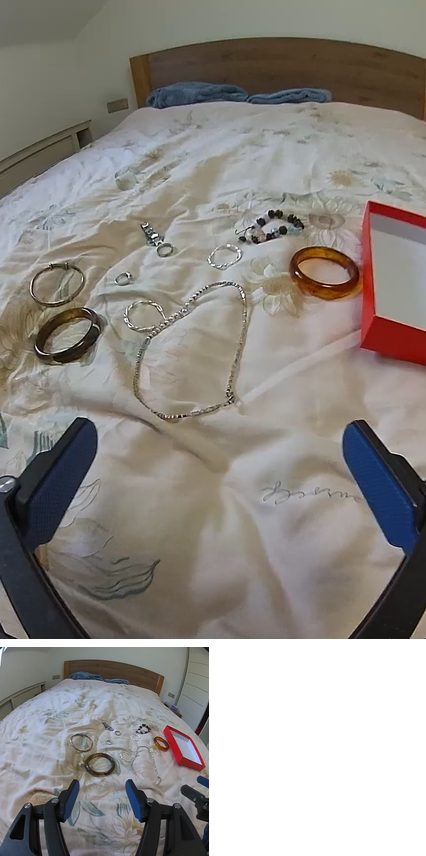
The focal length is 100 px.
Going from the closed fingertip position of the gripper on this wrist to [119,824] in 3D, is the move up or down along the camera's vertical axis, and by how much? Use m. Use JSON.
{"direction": "down", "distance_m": 0.097}

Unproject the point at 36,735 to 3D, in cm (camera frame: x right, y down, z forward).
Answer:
(-23.5, -5.8, 28.2)

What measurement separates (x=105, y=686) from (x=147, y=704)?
1.911 ft

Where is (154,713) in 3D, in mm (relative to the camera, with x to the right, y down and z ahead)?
(364, -281, 621)

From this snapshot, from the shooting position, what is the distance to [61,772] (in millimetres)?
201

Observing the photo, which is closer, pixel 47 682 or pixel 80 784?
pixel 80 784

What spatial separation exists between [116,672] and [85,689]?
0.963 m

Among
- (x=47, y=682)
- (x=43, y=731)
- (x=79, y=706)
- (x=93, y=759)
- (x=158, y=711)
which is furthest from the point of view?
(x=47, y=682)

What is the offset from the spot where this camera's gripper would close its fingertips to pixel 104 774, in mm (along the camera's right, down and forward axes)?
(3, 16, 104)

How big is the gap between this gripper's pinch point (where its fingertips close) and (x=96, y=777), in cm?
10.1

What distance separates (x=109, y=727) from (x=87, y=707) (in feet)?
0.701

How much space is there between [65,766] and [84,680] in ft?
4.632

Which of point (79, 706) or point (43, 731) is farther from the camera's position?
point (79, 706)

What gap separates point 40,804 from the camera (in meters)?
0.130

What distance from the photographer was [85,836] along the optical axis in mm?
120

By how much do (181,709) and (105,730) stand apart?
6.804 ft

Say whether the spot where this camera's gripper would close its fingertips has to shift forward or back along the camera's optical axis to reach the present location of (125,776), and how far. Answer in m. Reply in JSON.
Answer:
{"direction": "forward", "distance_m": 0.103}

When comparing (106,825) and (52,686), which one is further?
(52,686)

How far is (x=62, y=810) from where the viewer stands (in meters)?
0.063

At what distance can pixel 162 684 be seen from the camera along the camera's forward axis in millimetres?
1346

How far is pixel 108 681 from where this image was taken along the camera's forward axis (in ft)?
3.925

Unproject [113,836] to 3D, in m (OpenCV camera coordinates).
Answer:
(0.017, 0.152, 0.127)

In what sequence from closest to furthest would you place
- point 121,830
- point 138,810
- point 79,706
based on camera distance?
point 138,810, point 121,830, point 79,706

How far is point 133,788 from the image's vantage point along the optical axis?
0.318 ft

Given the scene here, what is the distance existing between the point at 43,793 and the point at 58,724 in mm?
267

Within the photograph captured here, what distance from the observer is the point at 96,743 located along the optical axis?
1.023 ft

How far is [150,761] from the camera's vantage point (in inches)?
11.21
